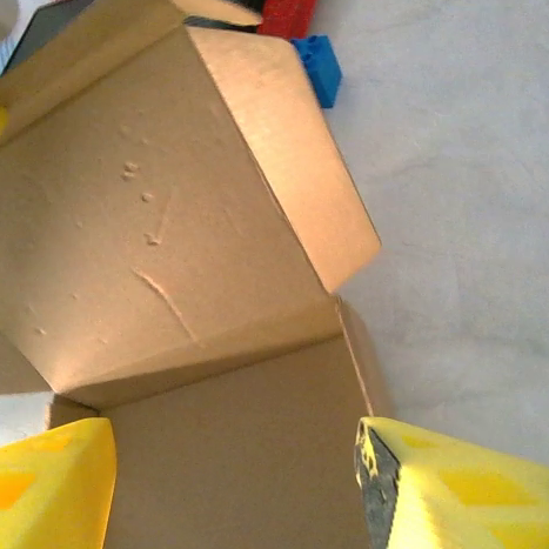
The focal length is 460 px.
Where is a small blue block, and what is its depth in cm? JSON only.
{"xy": [317, 67], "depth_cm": 31.2}
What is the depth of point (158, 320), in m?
0.252
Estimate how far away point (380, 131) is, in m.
0.310
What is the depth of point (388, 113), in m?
0.313
